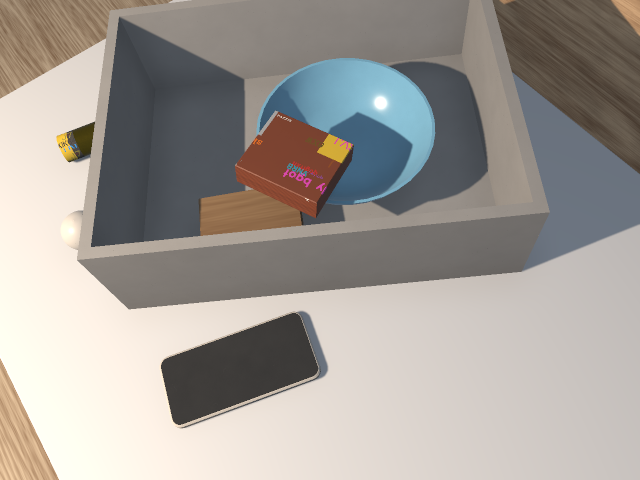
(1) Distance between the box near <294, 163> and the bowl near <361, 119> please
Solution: ~14.3 cm
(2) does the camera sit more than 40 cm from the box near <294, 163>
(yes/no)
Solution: yes
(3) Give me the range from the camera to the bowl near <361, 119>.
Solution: ~68.1 cm
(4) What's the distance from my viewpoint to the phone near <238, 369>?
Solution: ~58.5 cm
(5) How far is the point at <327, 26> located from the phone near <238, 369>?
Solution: ~38.8 cm
